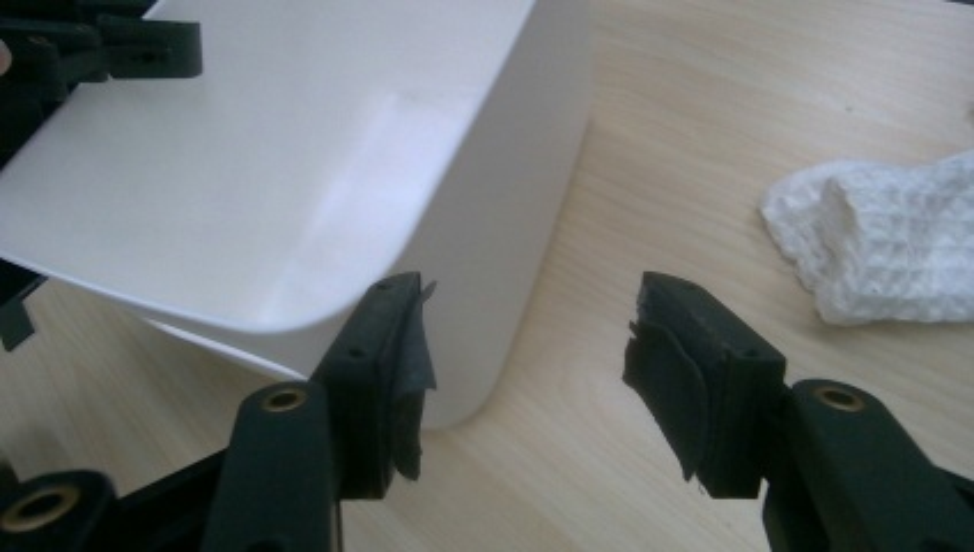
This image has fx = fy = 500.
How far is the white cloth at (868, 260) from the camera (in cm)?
22.1
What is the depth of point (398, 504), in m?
0.241
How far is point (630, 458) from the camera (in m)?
0.228
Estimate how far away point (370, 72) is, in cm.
34.8
